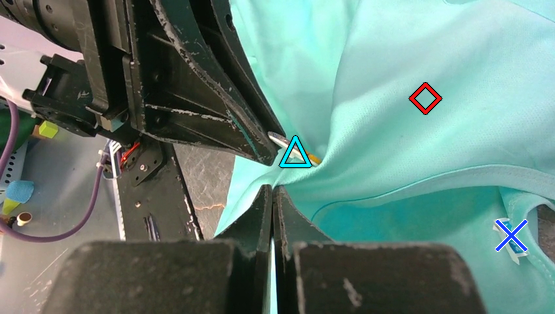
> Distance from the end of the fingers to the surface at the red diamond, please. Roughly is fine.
11 centimeters
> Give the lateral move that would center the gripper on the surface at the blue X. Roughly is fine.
15 centimeters right
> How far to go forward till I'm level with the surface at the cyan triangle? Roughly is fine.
2 centimeters
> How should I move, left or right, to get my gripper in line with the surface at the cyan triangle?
right
